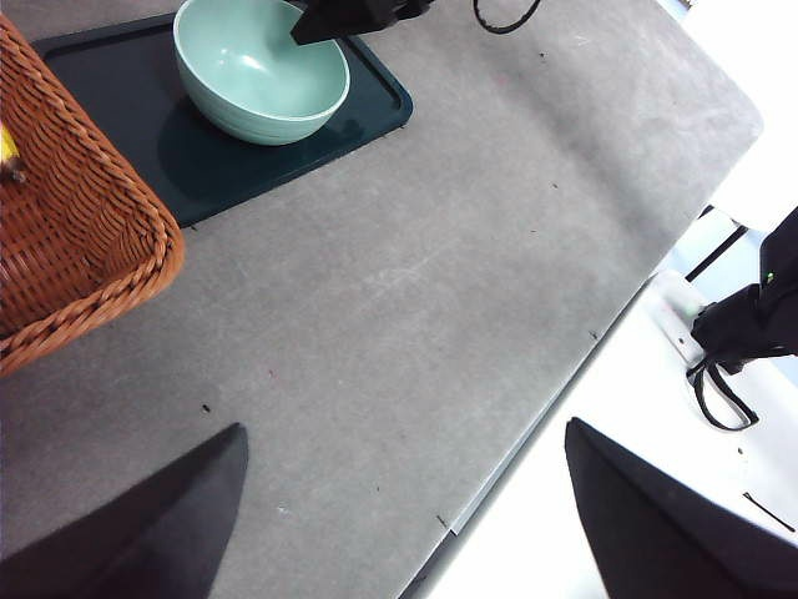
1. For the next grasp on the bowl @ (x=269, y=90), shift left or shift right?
Left
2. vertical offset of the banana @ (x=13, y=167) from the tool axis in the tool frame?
Up by 32 millimeters
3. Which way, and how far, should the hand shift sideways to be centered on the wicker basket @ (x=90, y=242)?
Left by 181 millimeters
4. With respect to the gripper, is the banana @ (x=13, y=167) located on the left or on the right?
Left
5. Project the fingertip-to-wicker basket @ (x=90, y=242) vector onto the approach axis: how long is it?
208 millimeters
